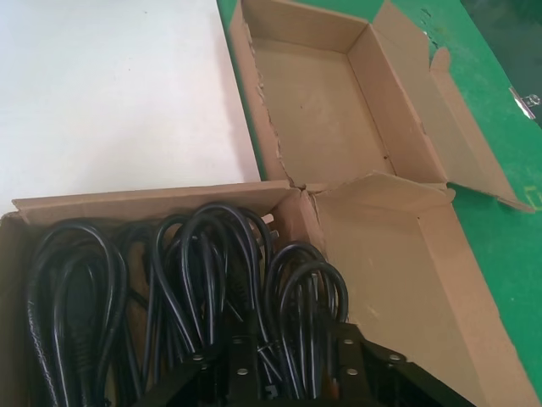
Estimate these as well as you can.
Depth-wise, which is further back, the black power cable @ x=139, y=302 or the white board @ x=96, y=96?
the white board

